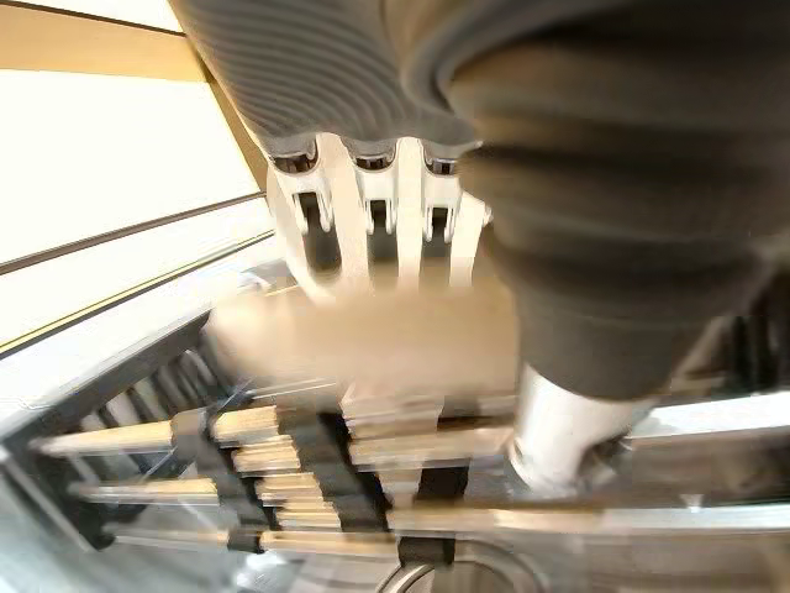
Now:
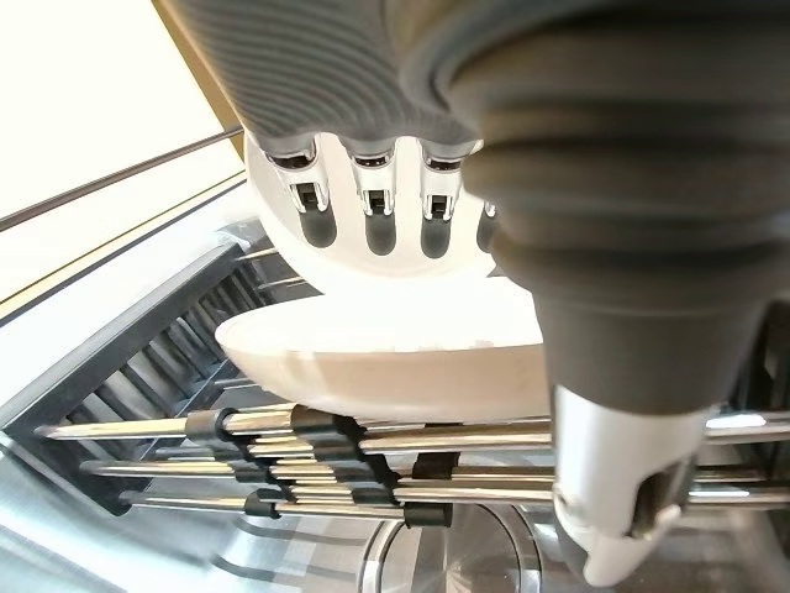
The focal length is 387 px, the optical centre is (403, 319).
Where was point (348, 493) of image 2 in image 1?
[336, 518]
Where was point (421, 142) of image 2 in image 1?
[422, 143]
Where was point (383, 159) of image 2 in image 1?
[384, 161]
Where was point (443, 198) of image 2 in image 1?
[444, 211]
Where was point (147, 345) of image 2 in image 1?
[156, 371]
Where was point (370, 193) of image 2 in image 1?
[372, 203]
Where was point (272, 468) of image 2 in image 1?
[255, 484]
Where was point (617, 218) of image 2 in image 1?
on the gripper
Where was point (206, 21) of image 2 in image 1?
on the gripper
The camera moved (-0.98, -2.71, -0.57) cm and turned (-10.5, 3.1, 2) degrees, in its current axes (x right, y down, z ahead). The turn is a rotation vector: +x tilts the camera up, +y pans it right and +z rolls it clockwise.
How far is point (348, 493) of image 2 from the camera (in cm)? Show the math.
Same point in image 1: (336, 518)
Lens distortion: small
With the camera's turn undone = (336, 518) rotated by (10.5, -3.1, -2) degrees = (325, 439)
Shift in y = 439 − 493 = -54 px
Pixels from centre = 439 − 319 = 120 px
Depth = (focal length × move down − pixels from centre × move ahead) ÷ shift = (387 × (-2.71) − 120 × (-0.57)) ÷ (-54) = (-1048.77 − (-68.4)) ÷ (-54) = -980.37 ÷ (-54) = 18.2 cm
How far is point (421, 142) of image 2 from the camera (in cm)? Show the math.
Same point in image 1: (422, 143)
Lens distortion: small
With the camera's turn undone = (422, 143) rotated by (10.5, -3.1, -2) degrees = (394, 48)
Shift in y = 48 − 142 = -94 px
Pixels from centre = 48 − 319 = -271 px
Depth = (focal length × move down − pixels from centre × move ahead) ÷ shift = (387 × (-2.71) − (-271) × (-0.57)) ÷ (-94) = (-1048.77 − 154.47) ÷ (-94) = -1203.24 ÷ (-94) = 12.8 cm
